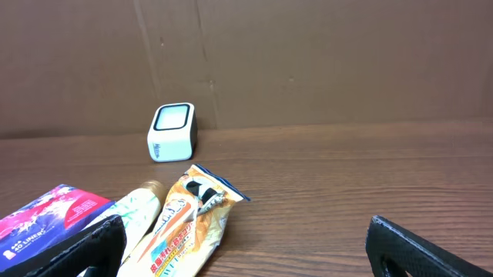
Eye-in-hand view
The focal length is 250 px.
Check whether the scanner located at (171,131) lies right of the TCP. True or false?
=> false
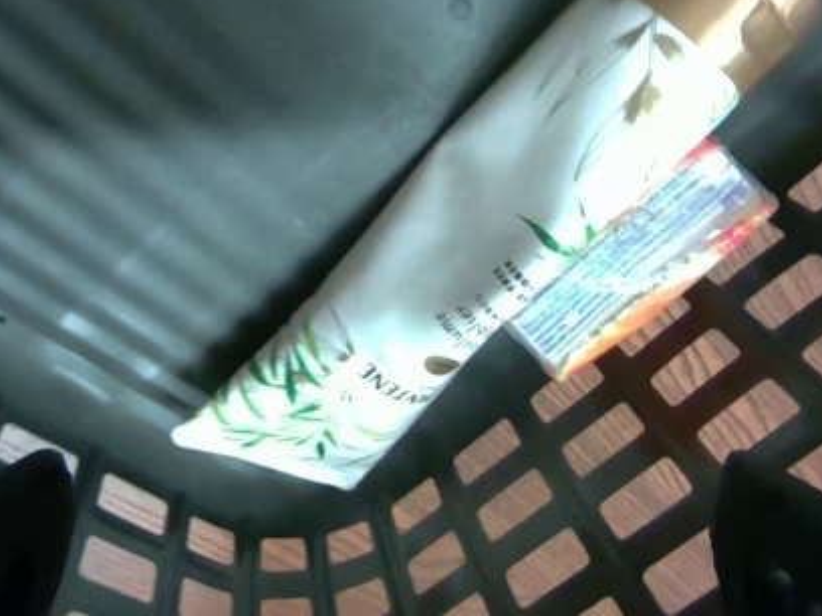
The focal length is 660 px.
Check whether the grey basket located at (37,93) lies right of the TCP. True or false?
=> false
